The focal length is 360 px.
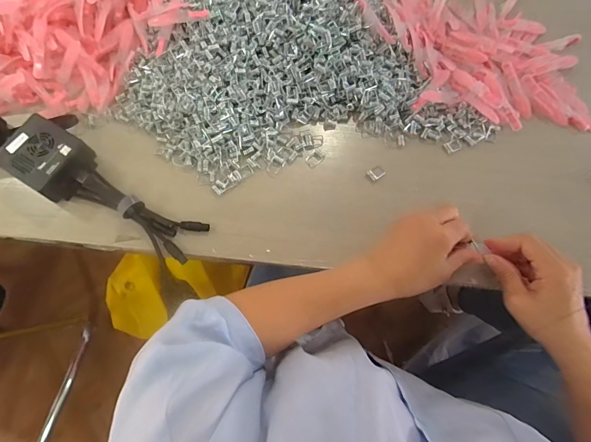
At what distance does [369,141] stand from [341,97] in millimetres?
66

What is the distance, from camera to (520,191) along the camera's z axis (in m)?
0.454

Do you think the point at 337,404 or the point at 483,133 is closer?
the point at 337,404

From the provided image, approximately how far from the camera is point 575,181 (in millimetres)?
452

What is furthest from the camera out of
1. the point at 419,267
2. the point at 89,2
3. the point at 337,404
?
the point at 89,2

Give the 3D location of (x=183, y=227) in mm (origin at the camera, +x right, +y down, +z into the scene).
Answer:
(-128, 6, 402)

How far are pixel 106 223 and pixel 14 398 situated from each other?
91.3 centimetres

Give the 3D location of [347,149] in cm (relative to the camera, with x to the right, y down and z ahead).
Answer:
(6.1, -8.9, 44.7)

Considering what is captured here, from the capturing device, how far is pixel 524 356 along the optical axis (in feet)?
1.562

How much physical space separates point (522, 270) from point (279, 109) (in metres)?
0.314

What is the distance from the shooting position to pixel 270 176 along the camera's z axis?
0.435 metres

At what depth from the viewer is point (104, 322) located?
1.036 m

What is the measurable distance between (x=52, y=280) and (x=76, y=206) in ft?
2.595

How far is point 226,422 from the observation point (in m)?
0.234

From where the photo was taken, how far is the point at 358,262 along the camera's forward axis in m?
0.371

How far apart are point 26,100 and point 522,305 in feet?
1.994

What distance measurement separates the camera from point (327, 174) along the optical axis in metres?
0.441

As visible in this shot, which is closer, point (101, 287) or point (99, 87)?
point (99, 87)

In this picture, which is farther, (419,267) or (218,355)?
(419,267)

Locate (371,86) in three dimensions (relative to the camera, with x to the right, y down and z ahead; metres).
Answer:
(0.093, -0.169, 0.450)

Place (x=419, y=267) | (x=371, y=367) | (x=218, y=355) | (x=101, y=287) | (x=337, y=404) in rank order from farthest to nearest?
(x=101, y=287) > (x=419, y=267) > (x=371, y=367) > (x=218, y=355) > (x=337, y=404)

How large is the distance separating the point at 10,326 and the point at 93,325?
0.726 ft

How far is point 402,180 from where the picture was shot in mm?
444
